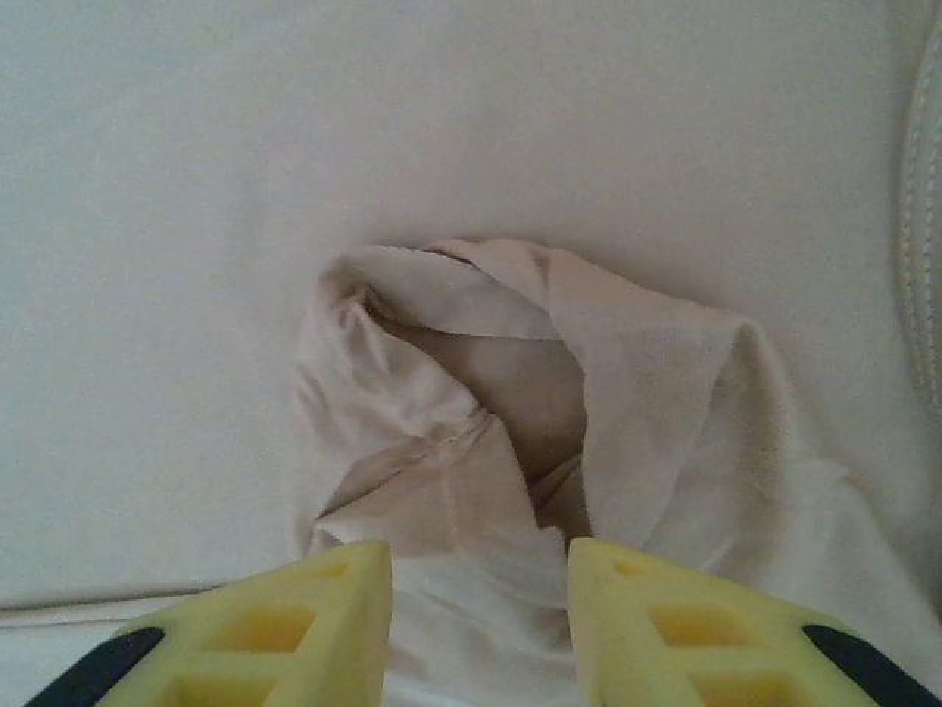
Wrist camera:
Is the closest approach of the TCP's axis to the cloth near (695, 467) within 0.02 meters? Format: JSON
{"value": false}

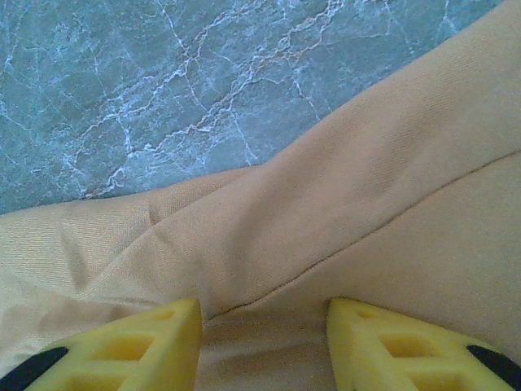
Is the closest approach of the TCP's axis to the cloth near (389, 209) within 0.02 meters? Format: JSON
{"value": false}

